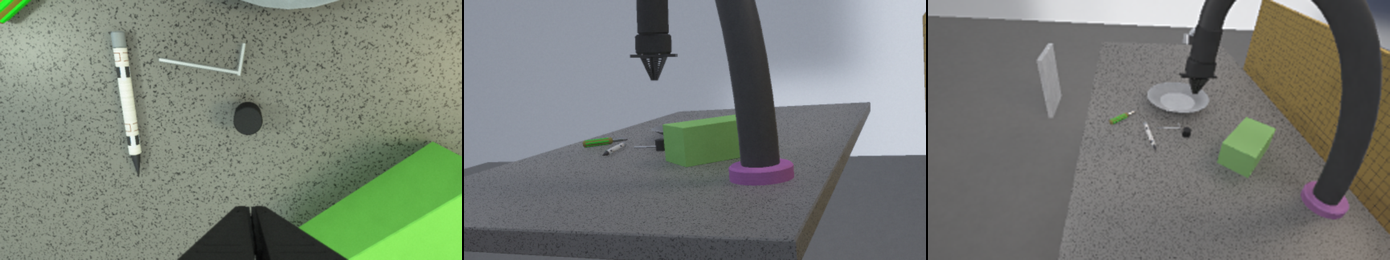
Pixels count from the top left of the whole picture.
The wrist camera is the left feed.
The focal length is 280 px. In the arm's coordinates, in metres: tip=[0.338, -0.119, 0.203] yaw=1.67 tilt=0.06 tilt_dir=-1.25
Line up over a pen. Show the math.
Pen: at (127, 96)
Going straight down, the gripper lands at: (248, 130)
Gap right in the image ≈ -0.102 m
Gap up in the image ≈ 0.023 m
Image right, in the arm's axes = (cos(yaw), sin(yaw)) = (cos(1.67), sin(1.67)) = (-0.099, 0.995)
Image up, in the arm's axes = (-sin(yaw), cos(yaw)) = (-0.995, -0.099)
Move = gap right × image right + gap up × image up = -0.102 × (-0.099, 0.995) + 0.023 × (-0.995, -0.099) = (-0.013, -0.104) m
New position = tip + move = (0.338, -0.119) + (-0.013, -0.104) = (0.325, -0.223) m
Length of the move = √((-0.013)² + (-0.104)²) = 0.105 m
Lined up before the move (within 0.02 m)? 0.105 ≥ 0.02, so no
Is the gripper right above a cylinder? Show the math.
Cylinder: at (248, 118)
Going straight down, the gripper lands at: (248, 130)
Gap right in the image ≈ -0.001 m
Gap up in the image ≈ 0.009 m
Image right, in the arm's axes = (cos(yaw), sin(yaw)) = (cos(1.67), sin(1.67)) = (-0.099, 0.995)
Image up, in the arm's axes = (-sin(yaw), cos(yaw)) = (-0.995, -0.099)
Move = gap right × image right + gap up × image up = -0.001 × (-0.099, 0.995) + 0.009 × (-0.995, -0.099) = (-0.009, -0.002) m
New position = tip + move = (0.338, -0.119) + (-0.009, -0.002) = (0.329, -0.121) m
Length of the move = √((-0.009)² + (-0.002)²) = 0.009 m
Lined up (within 0.02 m)? 0.009 < 0.02, so yes
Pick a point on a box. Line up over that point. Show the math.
Box: at (400, 212)
Going straight down, the gripper lands at: (248, 130)
Gap right in the image ≈ 0.112 m
Gap up in the image ≈ -0.051 m
Image right, in the arm's axes = (cos(yaw), sin(yaw)) = (cos(1.67), sin(1.67)) = (-0.099, 0.995)
Image up, in the arm's axes = (-sin(yaw), cos(yaw)) = (-0.995, -0.099)
Move = gap right × image right + gap up × image up = 0.112 × (-0.099, 0.995) + (-0.051) × (-0.995, -0.099) = (0.040, 0.116) m
New position = tip + move = (0.338, -0.119) + (0.040, 0.116) = (0.378, -0.003) m
Length of the move = √(0.040² + 0.116²) = 0.123 m
Lined up before the move (within 0.02 m)? 0.123 ≥ 0.02, so no
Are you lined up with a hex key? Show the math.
Hex key: at (210, 66)
Going straight down, the gripper lands at: (248, 130)
Gap right in the image ≈ -0.032 m
Gap up in the image ≈ 0.048 m
Image right, in the arm's axes = (cos(yaw), sin(yaw)) = (cos(1.67), sin(1.67)) = (-0.099, 0.995)
Image up, in the arm's axes = (-sin(yaw), cos(yaw)) = (-0.995, -0.099)
Move = gap right × image right + gap up × image up = -0.032 × (-0.099, 0.995) + 0.048 × (-0.995, -0.099) = (-0.045, -0.037) m
New position = tip + move = (0.338, -0.119) + (-0.045, -0.037) = (0.293, -0.156) m
Length of the move = √((-0.045)² + (-0.037)²) = 0.058 m
Lined up (within 0.02 m)? 0.058 ≥ 0.02, so no
